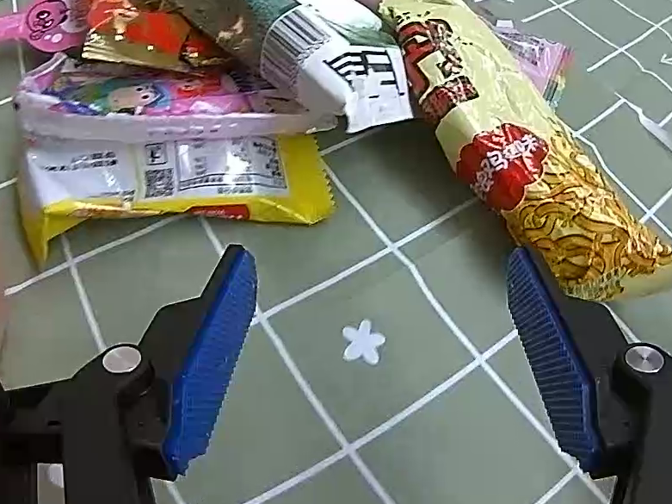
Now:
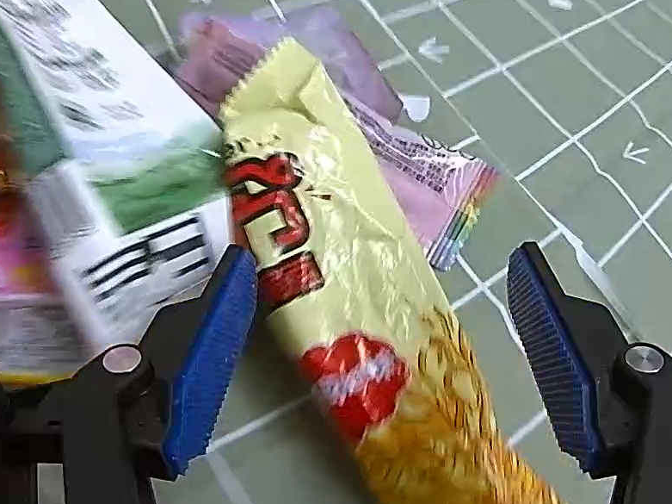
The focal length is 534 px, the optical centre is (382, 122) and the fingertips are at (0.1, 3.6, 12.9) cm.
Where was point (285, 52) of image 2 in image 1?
out of view
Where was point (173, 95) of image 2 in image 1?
out of view
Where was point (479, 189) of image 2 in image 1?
[563, 64]
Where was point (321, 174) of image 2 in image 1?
[464, 32]
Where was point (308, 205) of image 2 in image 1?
[459, 48]
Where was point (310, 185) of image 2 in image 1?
[458, 37]
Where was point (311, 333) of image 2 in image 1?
[475, 126]
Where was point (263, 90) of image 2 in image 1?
out of view
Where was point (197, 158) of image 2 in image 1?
[373, 29]
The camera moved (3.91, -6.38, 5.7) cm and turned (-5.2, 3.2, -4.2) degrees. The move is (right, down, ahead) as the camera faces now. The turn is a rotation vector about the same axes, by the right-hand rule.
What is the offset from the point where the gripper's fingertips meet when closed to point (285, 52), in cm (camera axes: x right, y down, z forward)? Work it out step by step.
Same point in image 1: out of view, so can't triangulate
Depth ≈ 16.5 cm
Right of the camera = (x - centre x) * depth / focal length = (285 - 382) * 16.5 / 534 = -3.0 cm
Down from the camera = (y - centre y) * depth / focal length = (52 - 122) * 16.5 / 534 = -2.2 cm
From the fingertips = (right, down, depth) - fingertips = (-3.0, -2.2, 16.5) - (0.1, 3.6, 12.9) = (-3.1, -5.8, 3.6) cm
Would closing now pinch that exact spot? no
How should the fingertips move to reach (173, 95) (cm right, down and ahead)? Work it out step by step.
Same point in image 1: out of view, so can't triangulate
Depth ≈ 15.0 cm
Right of the camera ≈ -6.2 cm
Down from the camera ≈ -0.8 cm
From the fingertips = (right, down, depth) - fingertips = (-6.2, -0.8, 15.0) - (0.1, 3.6, 12.9) = (-6.3, -4.4, 2.1) cm
Would closing now pinch that exact spot? no
